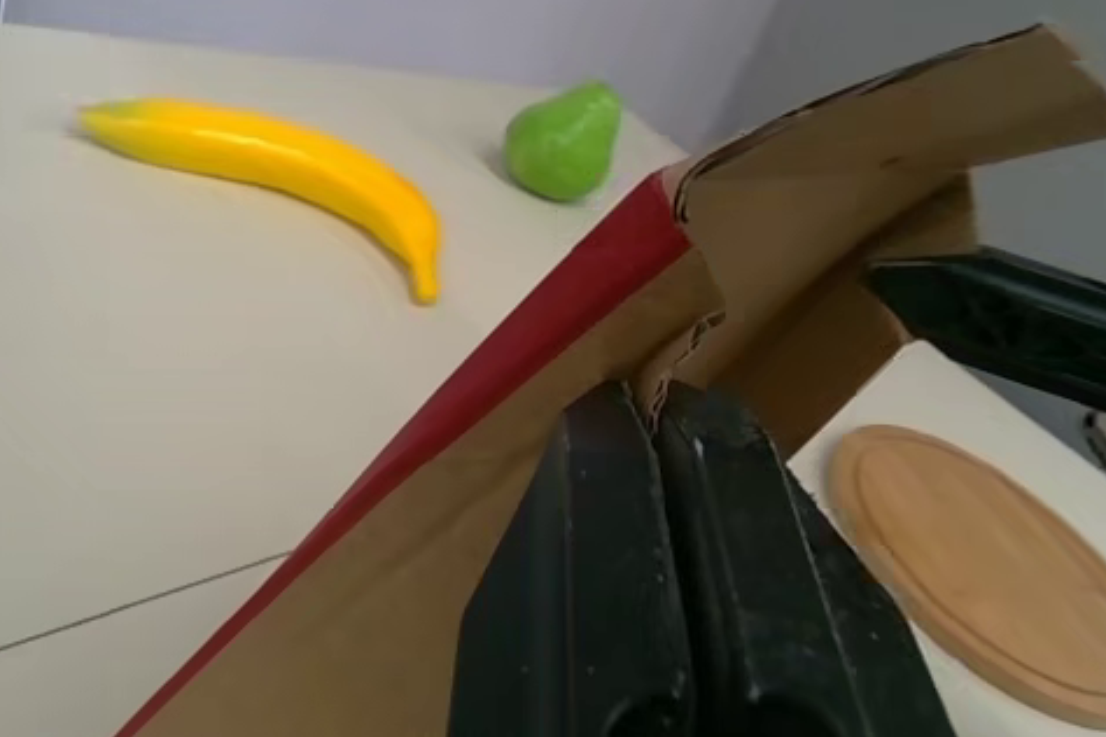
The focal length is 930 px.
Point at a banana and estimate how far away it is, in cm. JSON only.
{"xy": [213, 141], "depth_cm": 47.4}
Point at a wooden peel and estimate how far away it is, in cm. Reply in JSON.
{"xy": [985, 567], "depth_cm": 47.9}
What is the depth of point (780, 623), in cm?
6.1
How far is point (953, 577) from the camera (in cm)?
45.9
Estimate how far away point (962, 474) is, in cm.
55.5
